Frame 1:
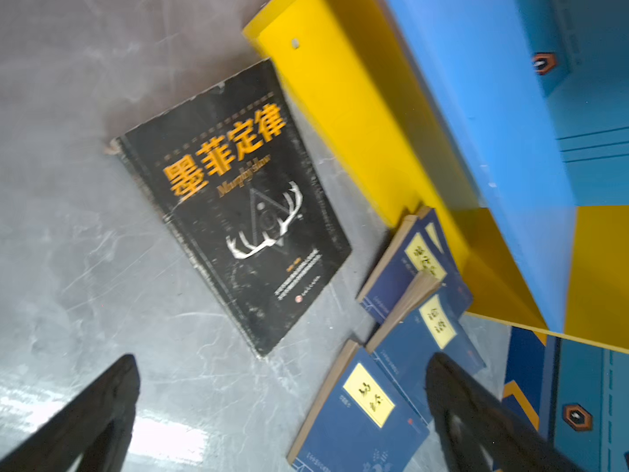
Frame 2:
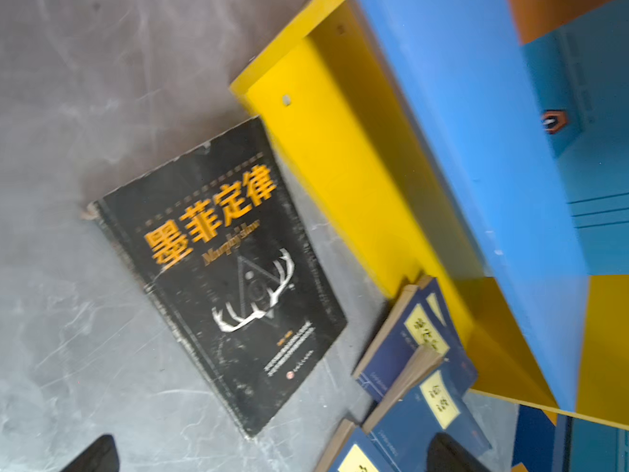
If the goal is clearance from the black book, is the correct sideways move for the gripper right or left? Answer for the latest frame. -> Right
